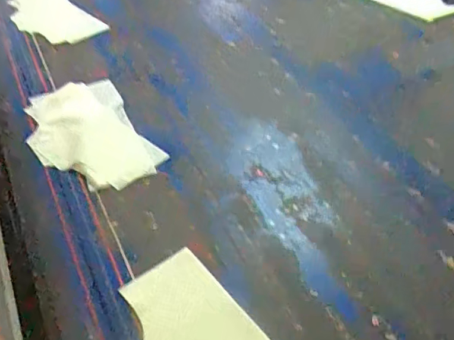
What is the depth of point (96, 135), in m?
0.84
